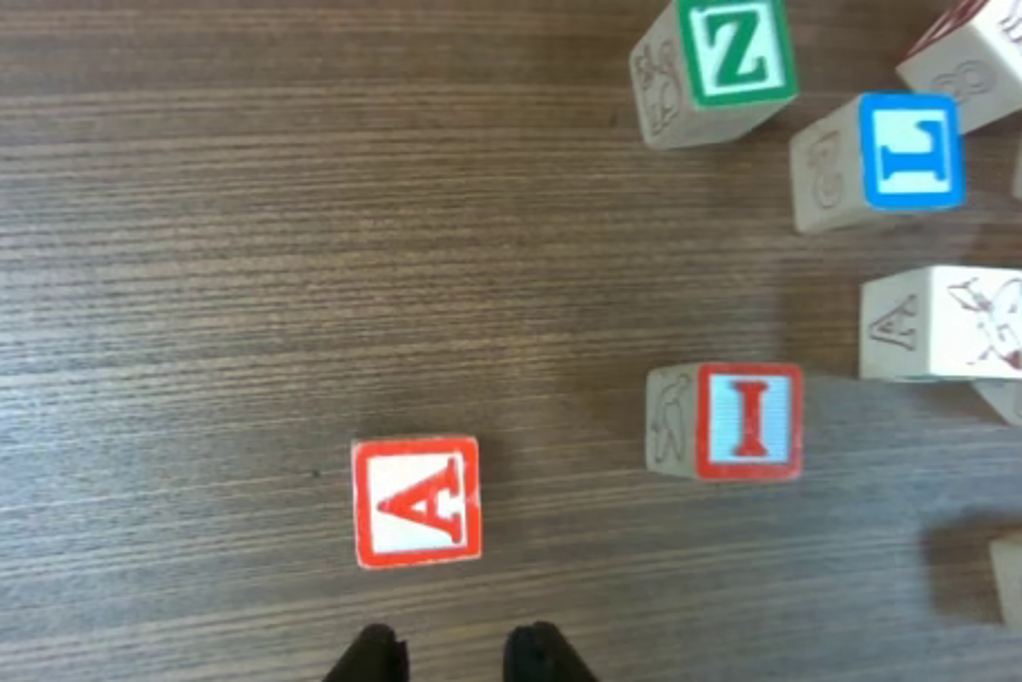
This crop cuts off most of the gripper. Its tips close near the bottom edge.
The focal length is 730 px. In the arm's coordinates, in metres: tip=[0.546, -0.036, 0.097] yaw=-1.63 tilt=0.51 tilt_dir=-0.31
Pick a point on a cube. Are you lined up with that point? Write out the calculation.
Cube: at (417, 501)
Where the gripper would land: (417, 559)
Offset right in the picture ~ 0.000 m
Offset up in the picture ~ 0.014 m
Picture right, in the arm's axes = (cos(yaw), sin(yaw)) = (cos(-1.63), sin(-1.63)) = (-0.059, -0.998)
Picture up, in the arm's axes = (-sin(yaw), cos(yaw)) = (0.998, -0.059)
Move = offset right * picture right + offset up * picture up = 0.000 * (-0.059, -0.998) + 0.014 * (0.998, -0.059) = (0.014, -0.001) m
Goal = tip + move = (0.546, -0.036) + (0.014, -0.001) = (0.560, -0.037) m
Distance to move = sqrt(0.014**2 + (-0.001)**2) = 0.014 m
Lined up (within 0.02 m)? 0.014 < 0.02, so yes
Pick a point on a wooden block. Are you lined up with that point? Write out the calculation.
Wooden block: at (947, 325)
Where the gripper would land: (417, 559)
Offset right in the picture ~ 0.143 m
Offset up in the picture ~ 0.062 m
Picture right, in the arm's axes = (cos(yaw), sin(yaw)) = (cos(-1.63), sin(-1.63)) = (-0.059, -0.998)
Picture up, in the arm's axes = (-sin(yaw), cos(yaw)) = (0.998, -0.059)
Move = offset right * picture right + offset up * picture up = 0.143 * (-0.059, -0.998) + 0.062 * (0.998, -0.059) = (0.053, -0.146) m
Goal = tip + move = (0.546, -0.036) + (0.053, -0.146) = (0.599, -0.182) m
Distance to move = sqrt(0.053**2 + (-0.146)**2) = 0.155 m
Lined up (within 0.02 m)? 0.155 >= 0.02, so no
